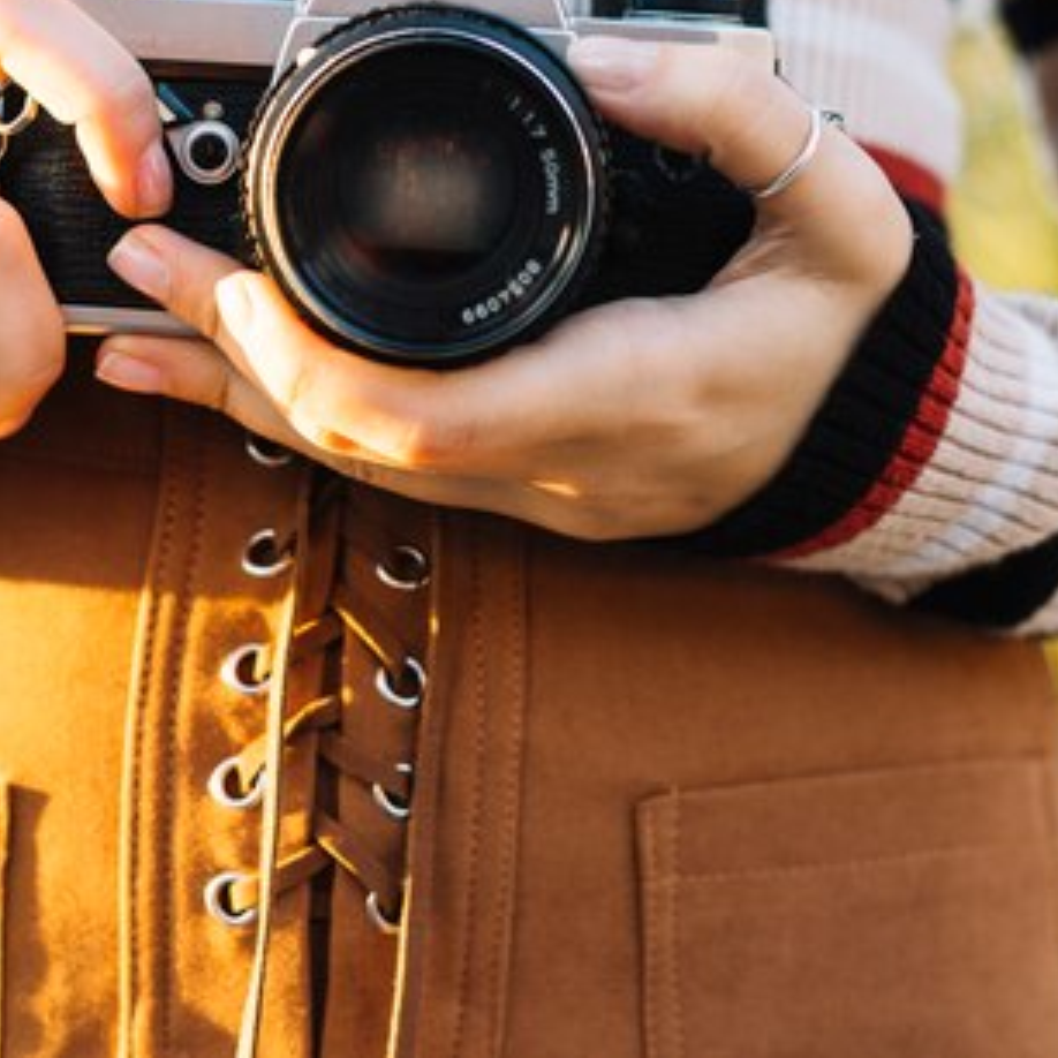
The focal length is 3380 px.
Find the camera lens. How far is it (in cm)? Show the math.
Location: (427, 184)
Edges: (250, 216), (603, 157)
Apparent size = √((603 - 250)² + (216 - 157)²) = 358 px
Real size ≈ 6.3 cm
Distance = focal length · real size / apparent size = 3380 · 6.3 / 358 = 59.5 cm
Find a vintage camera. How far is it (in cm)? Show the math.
Location: (385, 136)
Edges: (32, 122), (745, 198)
Apparent size = √((745 - 32)² + (198 - 122)²) = 717 px
Real size ≈ 12.8 cm
Distance = focal length · real size / apparent size = 3380 · 12.8 / 717 = 60.3 cm
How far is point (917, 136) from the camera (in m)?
0.71
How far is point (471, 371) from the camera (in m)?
0.58
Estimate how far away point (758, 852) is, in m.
0.63
